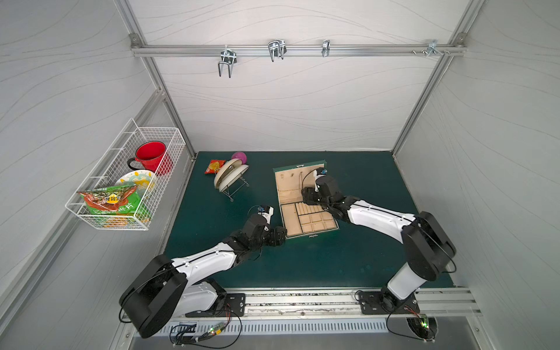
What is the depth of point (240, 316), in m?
0.727
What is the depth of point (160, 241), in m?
0.952
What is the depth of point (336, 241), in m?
0.879
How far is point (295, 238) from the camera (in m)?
0.849
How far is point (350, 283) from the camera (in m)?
0.802
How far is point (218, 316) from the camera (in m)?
0.726
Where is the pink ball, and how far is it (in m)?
(240, 155), 1.145 m
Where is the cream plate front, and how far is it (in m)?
(240, 171), 0.917 m
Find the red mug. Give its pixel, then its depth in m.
(153, 156), 0.664 m
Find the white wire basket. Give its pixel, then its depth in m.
(152, 154), 0.673 m
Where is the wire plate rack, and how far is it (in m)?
(241, 181), 1.078 m
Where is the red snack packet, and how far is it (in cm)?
(214, 165), 114.8 cm
